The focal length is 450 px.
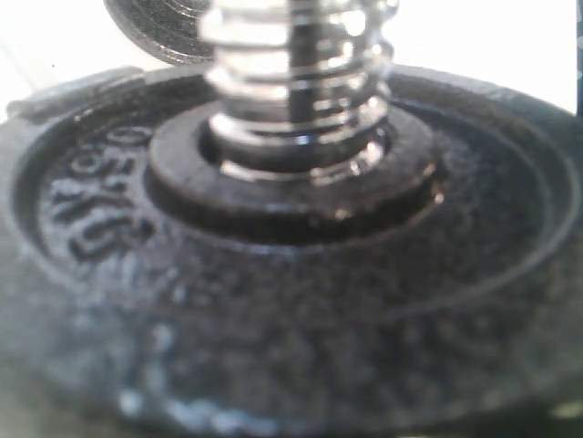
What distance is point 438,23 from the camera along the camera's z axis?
0.935 feet

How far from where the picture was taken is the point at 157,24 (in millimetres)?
243

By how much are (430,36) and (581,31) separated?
0.118 meters

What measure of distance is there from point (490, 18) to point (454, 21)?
27 millimetres

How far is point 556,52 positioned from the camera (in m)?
0.305

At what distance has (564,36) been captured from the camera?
0.308 metres

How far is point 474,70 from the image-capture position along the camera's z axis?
0.939 feet

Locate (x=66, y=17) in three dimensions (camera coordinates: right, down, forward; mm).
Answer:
(-114, -92, 230)

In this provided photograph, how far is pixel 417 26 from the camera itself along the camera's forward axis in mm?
281

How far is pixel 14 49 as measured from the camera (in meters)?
0.221

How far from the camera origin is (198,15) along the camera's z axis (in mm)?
252

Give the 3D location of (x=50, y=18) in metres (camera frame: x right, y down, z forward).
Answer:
(-0.120, -0.090, 0.228)

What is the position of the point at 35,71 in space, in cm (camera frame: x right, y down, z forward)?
(-12.4, -6.2, 22.1)

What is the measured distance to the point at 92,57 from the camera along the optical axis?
0.754 ft
